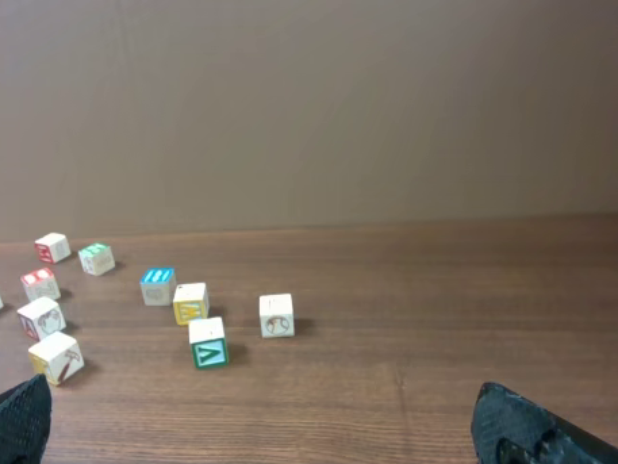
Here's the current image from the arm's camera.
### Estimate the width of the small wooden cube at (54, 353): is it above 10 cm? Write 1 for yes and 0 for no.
0

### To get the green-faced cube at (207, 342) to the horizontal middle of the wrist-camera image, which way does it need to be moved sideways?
right

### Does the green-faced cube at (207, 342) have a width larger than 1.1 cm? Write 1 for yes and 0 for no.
1

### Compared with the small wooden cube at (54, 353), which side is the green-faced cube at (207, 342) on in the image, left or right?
right

